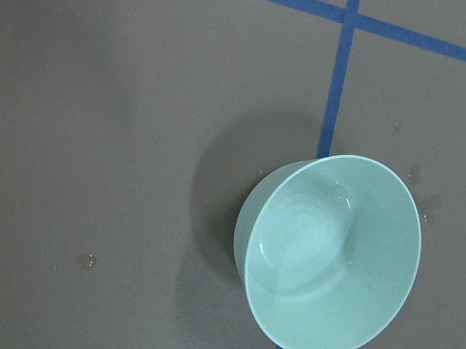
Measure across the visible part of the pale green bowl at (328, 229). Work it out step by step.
True span ~ 11.7 cm
Opposite edges: (234, 252), (419, 252)
Span in the image = 419 - 234 = 185 px
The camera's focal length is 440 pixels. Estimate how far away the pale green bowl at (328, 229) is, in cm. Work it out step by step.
Distance = focal length * true span / span in the image = 440 * 11.7 / 185 = 27.8 cm
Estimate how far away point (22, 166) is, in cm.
23.7
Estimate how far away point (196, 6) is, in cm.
26.1
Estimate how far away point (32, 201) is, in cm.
24.0
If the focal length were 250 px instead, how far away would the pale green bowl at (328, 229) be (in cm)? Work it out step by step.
Distance = focal length * true span / span in the image = 250 * 11.7 / 185 = 15.8 cm
